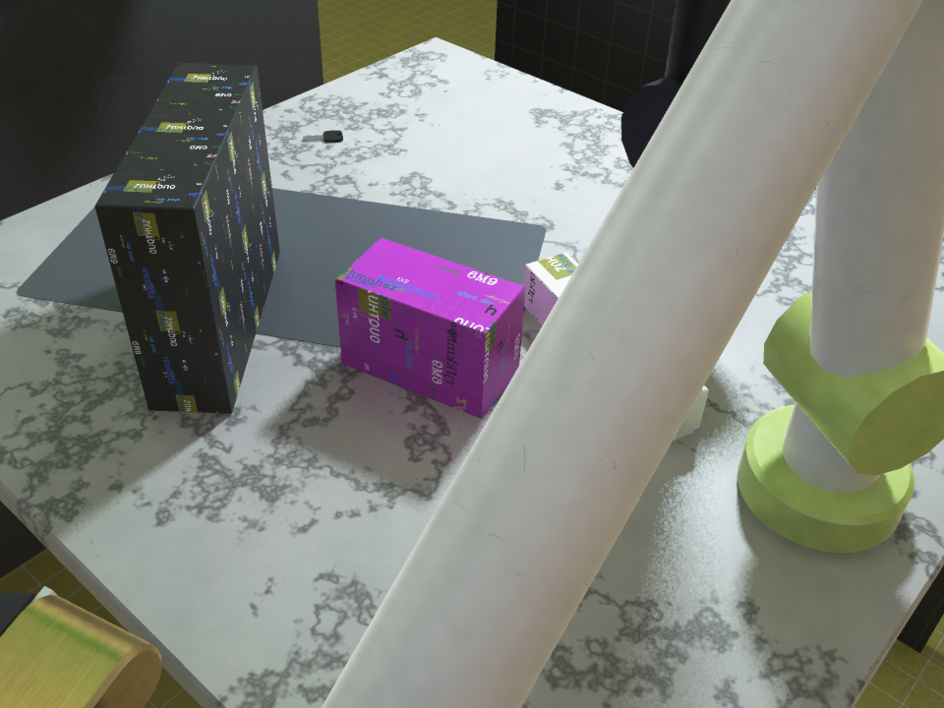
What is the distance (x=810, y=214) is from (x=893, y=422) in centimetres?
41.0

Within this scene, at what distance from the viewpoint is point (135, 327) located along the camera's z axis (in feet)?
2.09

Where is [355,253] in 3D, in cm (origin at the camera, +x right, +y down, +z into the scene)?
(-10.0, -8.7, 84.0)

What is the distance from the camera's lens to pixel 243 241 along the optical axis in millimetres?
702

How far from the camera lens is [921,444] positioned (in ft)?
1.86

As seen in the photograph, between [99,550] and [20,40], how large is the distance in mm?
681

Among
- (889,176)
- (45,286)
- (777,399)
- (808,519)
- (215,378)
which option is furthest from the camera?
(45,286)

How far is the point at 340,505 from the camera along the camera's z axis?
0.63m

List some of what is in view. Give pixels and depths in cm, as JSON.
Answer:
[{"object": "box", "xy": [194, 236], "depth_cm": 59.0}]

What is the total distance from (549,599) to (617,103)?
38.63 inches

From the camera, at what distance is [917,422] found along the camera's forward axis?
55.1 cm

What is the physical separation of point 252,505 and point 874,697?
0.98 m

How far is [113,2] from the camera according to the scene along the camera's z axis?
1.10 meters

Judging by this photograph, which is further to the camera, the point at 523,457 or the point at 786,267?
the point at 786,267

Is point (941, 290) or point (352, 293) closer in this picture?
point (352, 293)

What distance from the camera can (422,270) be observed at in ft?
2.26

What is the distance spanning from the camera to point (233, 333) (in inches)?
26.91

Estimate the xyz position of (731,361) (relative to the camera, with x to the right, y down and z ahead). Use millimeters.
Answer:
(198, 6, 748)
